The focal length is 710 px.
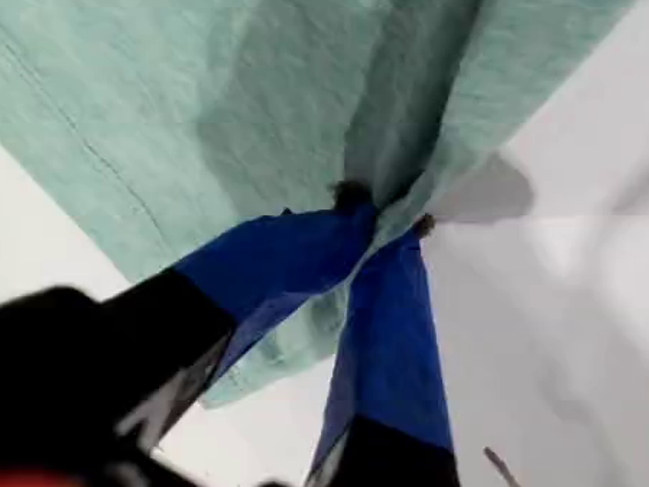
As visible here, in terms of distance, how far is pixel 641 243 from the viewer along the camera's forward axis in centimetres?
12.2

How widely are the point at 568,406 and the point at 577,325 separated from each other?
23 mm

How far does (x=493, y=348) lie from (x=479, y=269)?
0.020 m

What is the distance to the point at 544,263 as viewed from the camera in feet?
0.441

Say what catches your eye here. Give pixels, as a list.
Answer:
- t-shirt (194, 59)

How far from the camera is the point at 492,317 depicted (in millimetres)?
147

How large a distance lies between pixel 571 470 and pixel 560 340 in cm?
3.9

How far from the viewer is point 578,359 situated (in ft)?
0.467

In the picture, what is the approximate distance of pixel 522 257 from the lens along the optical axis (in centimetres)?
13.6

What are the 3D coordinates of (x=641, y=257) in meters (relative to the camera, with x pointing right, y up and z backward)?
(0.056, -0.003, -0.124)

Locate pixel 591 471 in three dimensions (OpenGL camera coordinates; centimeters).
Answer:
(6.1, -5.2, -15.8)

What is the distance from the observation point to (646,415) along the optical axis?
0.467 feet

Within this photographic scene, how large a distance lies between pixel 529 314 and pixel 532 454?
1.65 inches

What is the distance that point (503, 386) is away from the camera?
0.511 feet

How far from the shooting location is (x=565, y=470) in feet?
0.530
